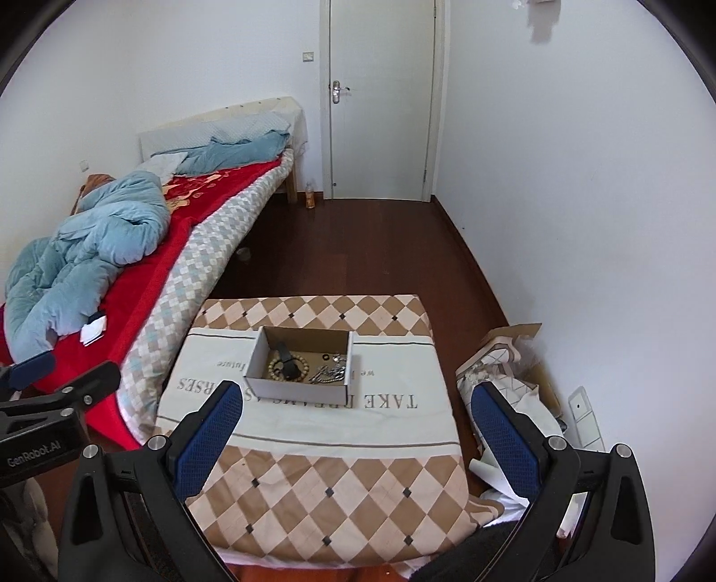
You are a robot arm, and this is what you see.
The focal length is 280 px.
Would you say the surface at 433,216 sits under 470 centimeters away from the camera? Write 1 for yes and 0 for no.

1

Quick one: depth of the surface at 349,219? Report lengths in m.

Approx. 1.978 meters

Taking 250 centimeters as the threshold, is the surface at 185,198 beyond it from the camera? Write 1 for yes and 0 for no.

0

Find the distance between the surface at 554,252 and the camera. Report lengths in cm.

Approx. 76.3 centimeters

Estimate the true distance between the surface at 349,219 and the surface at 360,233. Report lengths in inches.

Approx. 9.0 inches

